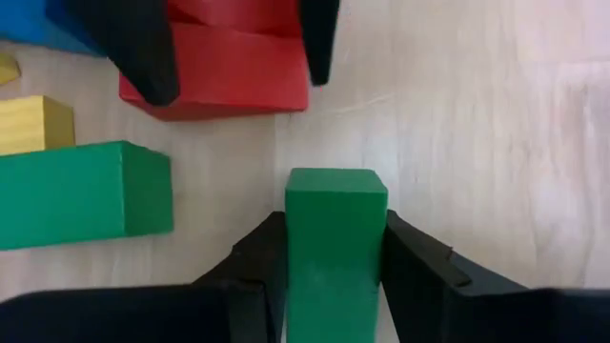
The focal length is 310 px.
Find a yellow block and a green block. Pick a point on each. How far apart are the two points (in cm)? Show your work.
Yellow block: pixel (10, 67), depth ≈ 12.7 cm
Green block: pixel (88, 191), depth ≈ 9.2 cm
Gap across the image ≈ 7.6 cm
Depth gap = 12.7 − 9.2 = 3.5 cm
Straight-line distance = √(gap across the image² + depth gap²) = √(7.6² + 3.5²) = 8.4 cm
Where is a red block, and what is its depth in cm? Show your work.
Pixel: (242, 70)
Edges: (213, 28), (213, 117)
Size in the image = 117 − 28 = 89 px
Physical size ≈ 3.2 cm
Depth = focal length × physical size / size in the image = 310 × 3.2 / 89 = 11.1 cm
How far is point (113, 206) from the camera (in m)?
0.091
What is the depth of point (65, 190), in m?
0.093
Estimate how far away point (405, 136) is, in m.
0.116
